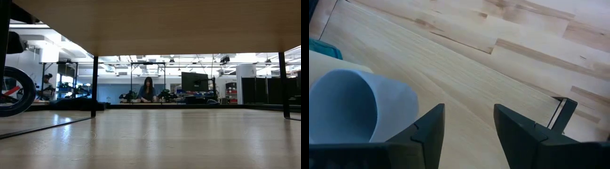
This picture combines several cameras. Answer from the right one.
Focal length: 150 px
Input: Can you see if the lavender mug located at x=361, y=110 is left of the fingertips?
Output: Yes
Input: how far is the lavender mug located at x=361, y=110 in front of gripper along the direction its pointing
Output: 8.1 centimeters
